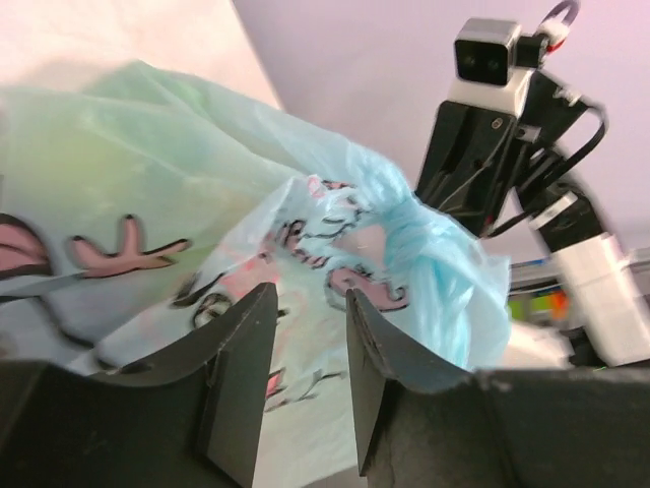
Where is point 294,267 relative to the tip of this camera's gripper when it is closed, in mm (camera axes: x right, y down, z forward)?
(-11, -7, 70)

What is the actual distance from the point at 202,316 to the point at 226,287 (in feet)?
0.057

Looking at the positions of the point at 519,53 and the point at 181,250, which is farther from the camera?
the point at 519,53

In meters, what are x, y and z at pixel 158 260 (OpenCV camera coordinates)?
(-0.090, 0.007, 0.218)

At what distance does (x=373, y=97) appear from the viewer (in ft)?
2.170

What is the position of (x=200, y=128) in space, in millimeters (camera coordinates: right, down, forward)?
(-72, -71, 236)

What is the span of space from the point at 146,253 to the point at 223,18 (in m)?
0.409

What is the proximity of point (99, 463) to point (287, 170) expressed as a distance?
20.5cm

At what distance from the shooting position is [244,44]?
1.748ft

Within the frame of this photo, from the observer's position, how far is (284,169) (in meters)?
0.236

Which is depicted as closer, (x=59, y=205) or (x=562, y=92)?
(x=59, y=205)

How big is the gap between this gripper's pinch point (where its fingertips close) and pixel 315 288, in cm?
8.1

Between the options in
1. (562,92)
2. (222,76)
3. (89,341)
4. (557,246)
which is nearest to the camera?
(89,341)

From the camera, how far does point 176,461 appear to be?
6.3 centimetres

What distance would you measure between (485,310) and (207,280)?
15.6cm

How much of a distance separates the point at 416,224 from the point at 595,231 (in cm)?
25.4

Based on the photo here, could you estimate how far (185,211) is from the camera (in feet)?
0.739

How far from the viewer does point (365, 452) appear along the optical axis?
94 mm

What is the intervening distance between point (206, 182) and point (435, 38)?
0.508 meters

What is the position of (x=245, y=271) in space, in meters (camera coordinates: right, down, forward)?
(-0.038, 0.011, 0.196)

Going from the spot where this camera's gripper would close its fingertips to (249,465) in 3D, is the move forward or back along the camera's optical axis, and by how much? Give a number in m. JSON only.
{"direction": "back", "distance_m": 0.036}

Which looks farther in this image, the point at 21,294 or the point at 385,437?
the point at 21,294

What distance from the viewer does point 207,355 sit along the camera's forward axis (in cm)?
8.1

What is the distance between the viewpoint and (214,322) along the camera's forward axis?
0.337ft

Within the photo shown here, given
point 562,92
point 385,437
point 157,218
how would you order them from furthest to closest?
point 562,92 → point 157,218 → point 385,437

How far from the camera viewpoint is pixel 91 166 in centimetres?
21.6

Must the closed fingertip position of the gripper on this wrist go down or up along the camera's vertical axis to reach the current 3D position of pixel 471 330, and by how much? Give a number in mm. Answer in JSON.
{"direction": "down", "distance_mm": 31}
